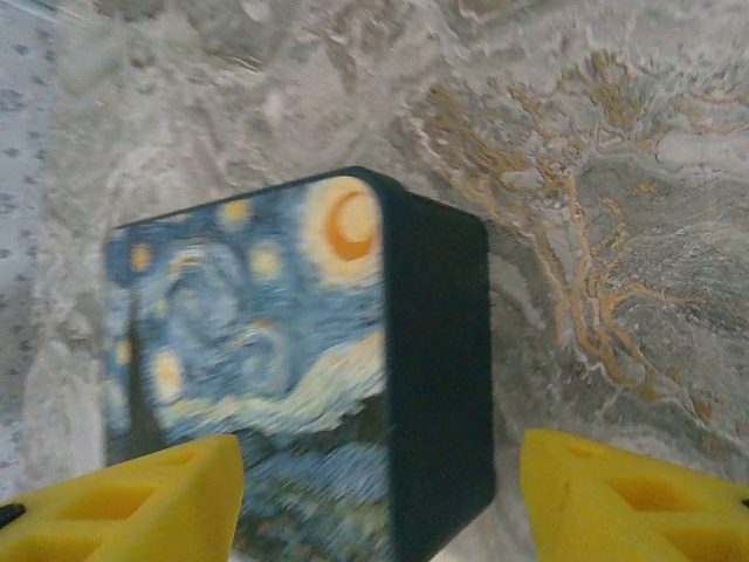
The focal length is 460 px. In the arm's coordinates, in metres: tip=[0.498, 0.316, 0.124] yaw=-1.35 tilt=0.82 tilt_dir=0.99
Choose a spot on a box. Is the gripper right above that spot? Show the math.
Box: pixel (293, 353)
Where the gripper would land: (539, 395)
Gap right in the picture: about -0.051 m
Gap up in the picture: about 0.019 m
Picture right, in the arm's axes = (cos(yaw), sin(yaw)) = (cos(-1.35), sin(-1.35)) = (0.219, -0.976)
Picture up, in the arm's axes = (-sin(yaw), cos(yaw)) = (0.976, 0.219)
Move = gap right * picture right + gap up * picture up = -0.051 * (0.219, -0.976) + 0.019 * (0.976, 0.219) = (0.007, 0.054) m
New position = tip + move = (0.498, 0.316) + (0.007, 0.054) = (0.505, 0.370) m
Length of the move = sqrt(0.007^2 + 0.054^2) = 0.054 m
Lined up (within 0.02 m)? 0.054 >= 0.02, so no
